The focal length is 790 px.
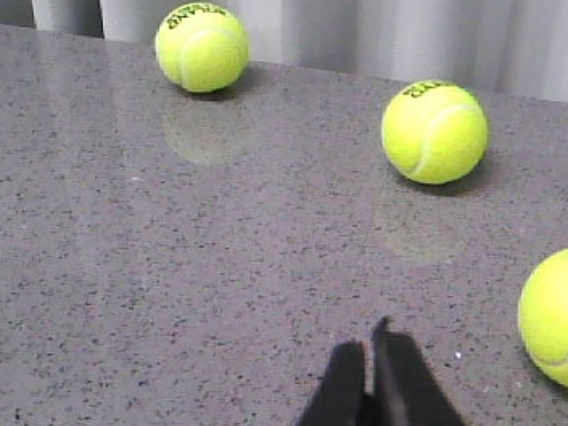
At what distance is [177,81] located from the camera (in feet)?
1.958

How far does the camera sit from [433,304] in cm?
41.5

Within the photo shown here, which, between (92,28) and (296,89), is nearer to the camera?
(296,89)

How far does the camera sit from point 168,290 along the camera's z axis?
1.399 ft

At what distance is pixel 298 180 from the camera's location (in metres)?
0.514

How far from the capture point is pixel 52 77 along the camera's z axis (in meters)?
0.634

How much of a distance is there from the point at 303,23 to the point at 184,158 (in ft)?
0.597

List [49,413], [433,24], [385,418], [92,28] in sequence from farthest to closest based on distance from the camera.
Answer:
[92,28] → [433,24] → [49,413] → [385,418]

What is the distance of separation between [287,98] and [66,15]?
0.238 metres

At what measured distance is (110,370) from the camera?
1.250ft

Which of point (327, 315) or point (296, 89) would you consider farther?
point (296, 89)

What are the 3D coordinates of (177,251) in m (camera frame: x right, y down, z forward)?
(-0.059, 0.021, 0.453)

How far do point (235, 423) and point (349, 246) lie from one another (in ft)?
0.453

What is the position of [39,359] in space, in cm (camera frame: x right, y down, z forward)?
(-11.3, 6.8, 38.7)

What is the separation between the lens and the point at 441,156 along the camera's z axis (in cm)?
47.4

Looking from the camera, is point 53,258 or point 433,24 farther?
point 433,24

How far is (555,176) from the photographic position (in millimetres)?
521

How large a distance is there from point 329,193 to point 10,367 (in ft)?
0.689

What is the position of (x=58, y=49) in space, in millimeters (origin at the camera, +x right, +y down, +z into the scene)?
(-187, -137, 680)

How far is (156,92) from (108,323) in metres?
0.259

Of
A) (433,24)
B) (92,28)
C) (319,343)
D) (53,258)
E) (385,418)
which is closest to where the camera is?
(385,418)

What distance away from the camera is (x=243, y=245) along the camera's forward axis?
0.457 metres

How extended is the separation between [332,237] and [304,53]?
0.248 metres
